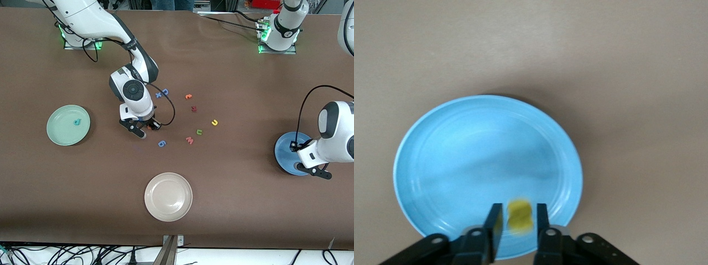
Please report the distance between the lens and the yellow letter @ (x=519, y=215). Measure in cm. Just the number.
22.0

From where this photo was taken, how far away is the blue plate @ (x=453, y=160), in cm? Just the number.
23.3

Quick check: how far is the surface at (x=562, y=67) from the yellow letter @ (x=519, y=215), in cm? Just the number.
15.8

